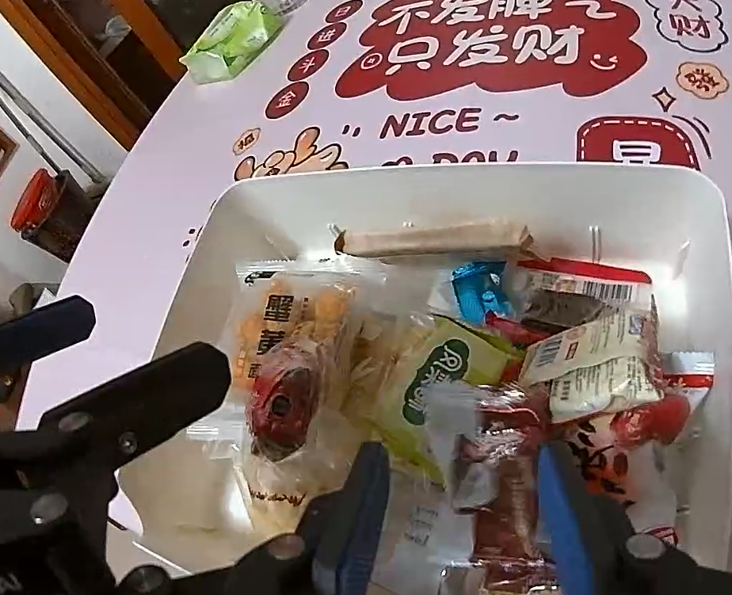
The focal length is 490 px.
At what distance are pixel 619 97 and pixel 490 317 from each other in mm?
241

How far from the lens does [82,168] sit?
4.908ft

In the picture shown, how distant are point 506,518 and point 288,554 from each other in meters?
0.13

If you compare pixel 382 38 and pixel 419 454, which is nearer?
pixel 419 454

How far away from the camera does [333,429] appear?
227 millimetres

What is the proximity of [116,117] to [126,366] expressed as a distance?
118.1 cm

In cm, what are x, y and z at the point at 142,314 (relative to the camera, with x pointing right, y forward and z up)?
(-23.1, 45.7, -1.4)

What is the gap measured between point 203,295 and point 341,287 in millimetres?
102

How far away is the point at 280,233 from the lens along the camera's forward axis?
36.8cm

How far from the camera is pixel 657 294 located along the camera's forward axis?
0.838 feet

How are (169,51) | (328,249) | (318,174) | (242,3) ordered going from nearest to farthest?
(318,174)
(328,249)
(242,3)
(169,51)

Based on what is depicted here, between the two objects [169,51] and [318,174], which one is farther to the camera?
[169,51]

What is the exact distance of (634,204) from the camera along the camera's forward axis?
8.93 inches

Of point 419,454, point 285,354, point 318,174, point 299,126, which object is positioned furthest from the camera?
point 299,126

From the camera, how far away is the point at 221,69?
0.62 meters

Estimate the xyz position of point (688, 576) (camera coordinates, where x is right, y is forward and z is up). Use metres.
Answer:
(0.049, 0.055, -0.045)

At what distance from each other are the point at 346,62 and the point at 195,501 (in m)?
0.47

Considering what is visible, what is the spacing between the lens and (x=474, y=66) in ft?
1.41

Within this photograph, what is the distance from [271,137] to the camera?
502 millimetres

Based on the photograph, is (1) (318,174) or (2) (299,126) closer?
(1) (318,174)

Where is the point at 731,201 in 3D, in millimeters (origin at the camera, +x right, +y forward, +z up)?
(248, 260, 73)

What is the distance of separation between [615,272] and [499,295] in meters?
0.08

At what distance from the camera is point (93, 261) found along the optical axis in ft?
1.84
